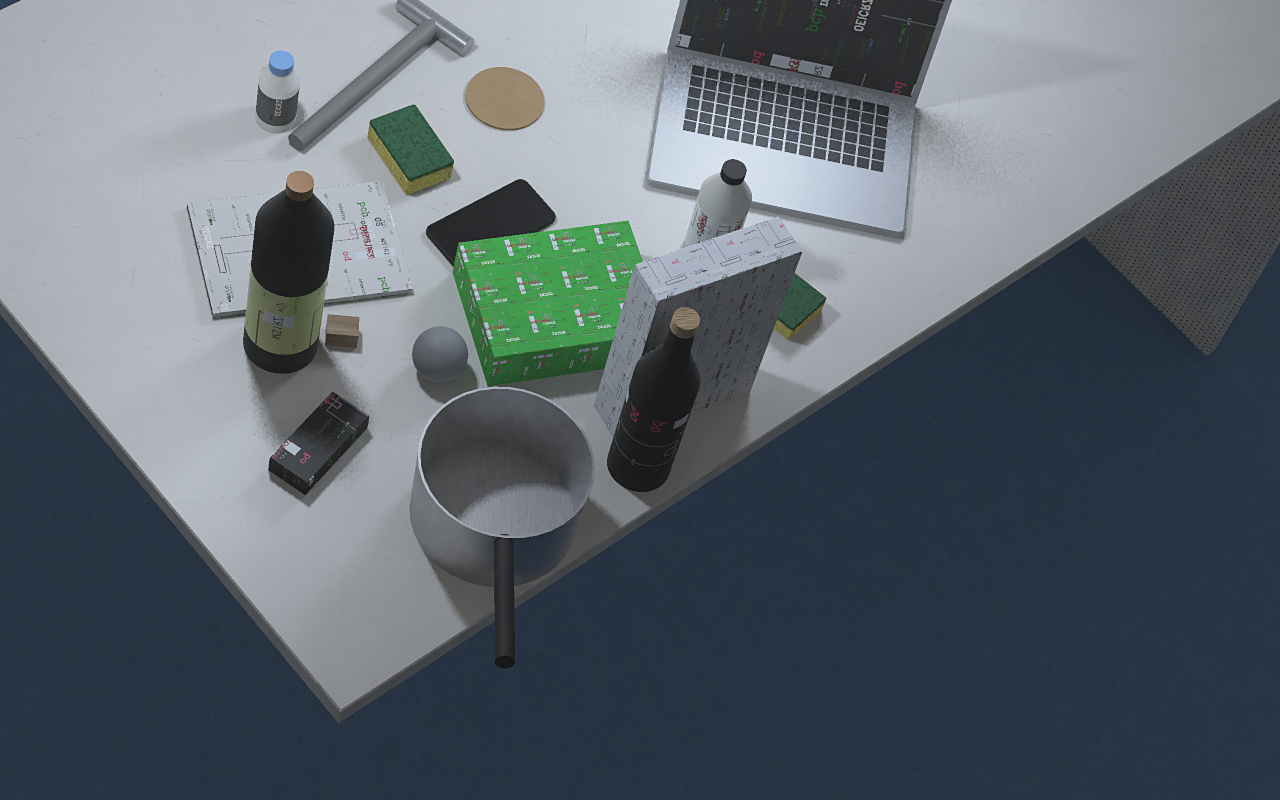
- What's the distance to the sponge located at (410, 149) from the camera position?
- 3.47 m.
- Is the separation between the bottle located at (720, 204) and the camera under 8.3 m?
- Yes.
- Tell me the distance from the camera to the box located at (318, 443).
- 3.22 m.
